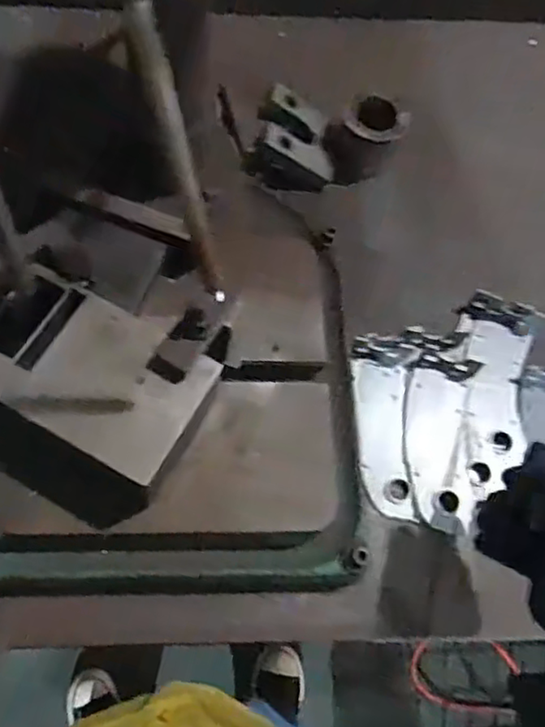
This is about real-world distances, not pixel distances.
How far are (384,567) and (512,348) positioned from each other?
0.28 m

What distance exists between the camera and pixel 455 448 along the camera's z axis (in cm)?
65.1

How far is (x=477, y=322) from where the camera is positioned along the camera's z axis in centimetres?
72.8

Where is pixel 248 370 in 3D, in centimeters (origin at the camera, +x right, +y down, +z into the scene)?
(-2.3, 0.8, 58.9)

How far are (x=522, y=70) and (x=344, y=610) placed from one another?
747mm

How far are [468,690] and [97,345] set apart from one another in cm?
107.8

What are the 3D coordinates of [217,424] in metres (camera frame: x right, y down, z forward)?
(-0.051, 0.056, 0.575)

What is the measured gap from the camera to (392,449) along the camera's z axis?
0.66 meters

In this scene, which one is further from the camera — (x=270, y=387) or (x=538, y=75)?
(x=538, y=75)

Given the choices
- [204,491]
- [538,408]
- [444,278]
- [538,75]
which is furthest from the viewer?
[538,75]

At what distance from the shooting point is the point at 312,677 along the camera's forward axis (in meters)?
1.23

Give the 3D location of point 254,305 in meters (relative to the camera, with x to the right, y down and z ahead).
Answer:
(-0.020, -0.060, 0.666)

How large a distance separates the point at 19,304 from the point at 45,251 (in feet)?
0.16

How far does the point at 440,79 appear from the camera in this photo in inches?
35.81

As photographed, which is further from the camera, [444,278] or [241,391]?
[444,278]

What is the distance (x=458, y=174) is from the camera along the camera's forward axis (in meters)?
0.89

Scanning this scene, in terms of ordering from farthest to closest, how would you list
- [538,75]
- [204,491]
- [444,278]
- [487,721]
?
1. [487,721]
2. [538,75]
3. [444,278]
4. [204,491]

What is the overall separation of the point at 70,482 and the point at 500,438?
1.415ft

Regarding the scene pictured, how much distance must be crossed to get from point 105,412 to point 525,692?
1.04 meters

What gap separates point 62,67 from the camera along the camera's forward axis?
545 mm

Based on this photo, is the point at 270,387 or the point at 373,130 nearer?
the point at 270,387

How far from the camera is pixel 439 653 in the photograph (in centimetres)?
124.9

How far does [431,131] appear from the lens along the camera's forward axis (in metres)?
0.90
